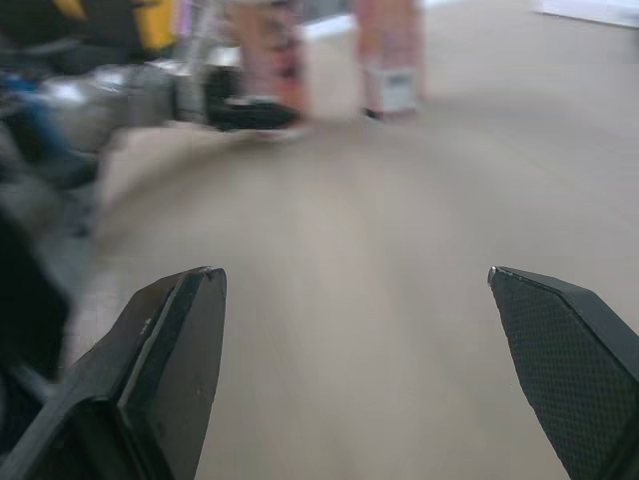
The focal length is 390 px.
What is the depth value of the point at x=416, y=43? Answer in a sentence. The distance from the camera to the point at x=416, y=43 is 40.4 centimeters.
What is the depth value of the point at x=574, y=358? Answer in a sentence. The distance from the camera to the point at x=574, y=358 is 7.0 centimeters.
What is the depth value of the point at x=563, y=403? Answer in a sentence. The distance from the camera to the point at x=563, y=403 is 7.3 centimeters.
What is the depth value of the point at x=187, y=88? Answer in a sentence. The distance from the camera to the point at x=187, y=88 is 41.9 centimeters.
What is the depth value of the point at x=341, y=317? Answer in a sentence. The distance from the camera to the point at x=341, y=317 is 24.9 centimeters.
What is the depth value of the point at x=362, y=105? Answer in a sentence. The distance from the camera to the point at x=362, y=105 is 47.5 centimeters.
